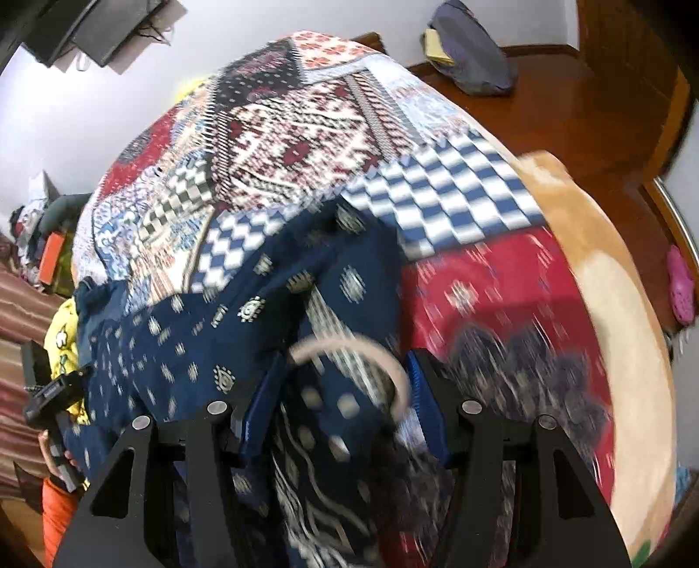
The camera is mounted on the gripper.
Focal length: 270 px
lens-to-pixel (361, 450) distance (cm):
9.4
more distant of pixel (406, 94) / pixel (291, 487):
pixel (406, 94)
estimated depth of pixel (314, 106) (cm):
28.0
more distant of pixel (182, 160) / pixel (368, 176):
pixel (182, 160)
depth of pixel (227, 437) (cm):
6.5
